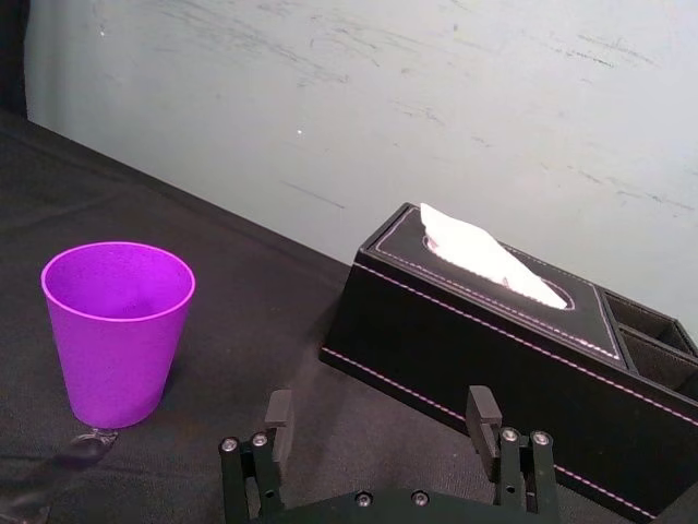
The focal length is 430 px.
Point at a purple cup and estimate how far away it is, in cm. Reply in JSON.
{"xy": [118, 329], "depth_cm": 17.7}
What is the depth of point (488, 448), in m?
0.15
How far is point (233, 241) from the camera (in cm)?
41.9
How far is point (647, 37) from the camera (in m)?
0.49
